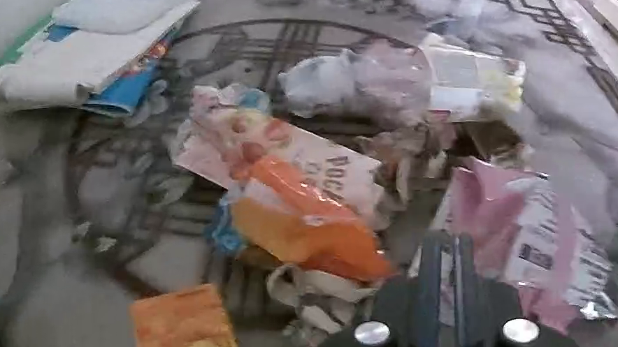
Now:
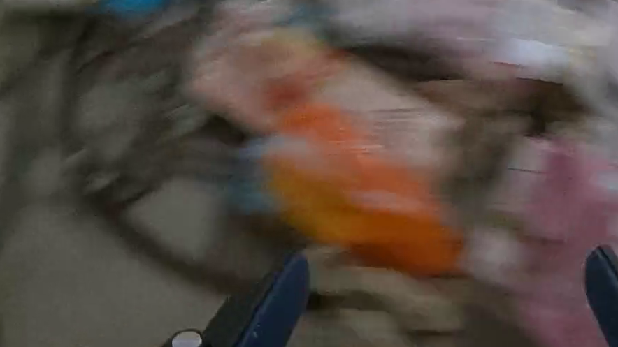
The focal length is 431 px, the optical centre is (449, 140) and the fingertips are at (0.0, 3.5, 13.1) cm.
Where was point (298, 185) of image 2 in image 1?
[257, 221]
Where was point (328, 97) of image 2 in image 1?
[278, 155]
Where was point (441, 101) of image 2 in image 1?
[380, 149]
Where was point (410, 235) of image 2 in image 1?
[343, 250]
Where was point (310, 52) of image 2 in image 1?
[263, 122]
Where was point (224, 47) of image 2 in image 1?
[195, 127]
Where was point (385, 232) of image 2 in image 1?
[323, 249]
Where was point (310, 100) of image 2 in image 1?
[264, 160]
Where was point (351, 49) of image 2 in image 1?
[306, 119]
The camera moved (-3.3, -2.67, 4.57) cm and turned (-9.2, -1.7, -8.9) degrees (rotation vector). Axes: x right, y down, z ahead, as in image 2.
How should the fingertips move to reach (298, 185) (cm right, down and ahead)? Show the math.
Match in image 1: (257, 221)
Lens distortion: significant, but it mostly cancels in the depth
Corrected for the turn = (257, 221) rotated by (9.2, 1.7, 8.9) degrees = (270, 122)
Parallax in y = 122 − 185 = -63 px
Pixels from centre = 122 − 140 = -18 px
Depth = (focal length × move down − pixels from centre × move ahead) / parallax = (431 × (-2.67) − (-18) × 4.57) / (-63) = (-1150.77 − (-82.26)) / (-63) = -1068.51 / (-63) = 17.0 cm
Right of the camera ≈ -6.2 cm
Down from the camera ≈ 1.9 cm
Offset = (right, down, depth) − fingertips = (-6.2, 1.9, 17.0) − (0.0, 3.5, 13.1) = (-6.2, -1.6, 3.9) cm
Between the fingers? no
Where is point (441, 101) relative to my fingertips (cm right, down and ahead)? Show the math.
Match in image 1: (380, 149)
Lens distortion: small
Corrected for the turn = (380, 149) rotated by (9.2, 1.7, 8.9) degrees = (397, 70)
Parallax in x = 397 − 441 = -44 px
Pixels from centre = 397 − 449 = -52 px
Depth = (focal length × move right − pixels from centre × move ahead) / parallax = (431 × (-3.3) − (-52) × 4.57) / (-44) = (-1422.3 − (-237.64)) / (-44) = -1184.66 / (-44) = 26.9 cm
Right of the camera = (x − centre x) × depth / focal length = (441 − 449) × 26.9 / 431 = -0.5 cm
Down from the camera = (y − centre y) × depth / focal length = (101 − 140) × 26.9 / 431 = -2.4 cm
Offset = (right, down, depth) − fingertips = (-0.5, -2.4, 26.9) − (0.0, 3.5, 13.1) = (-0.5, -5.9, 13.8) cm
Between the fingers? no
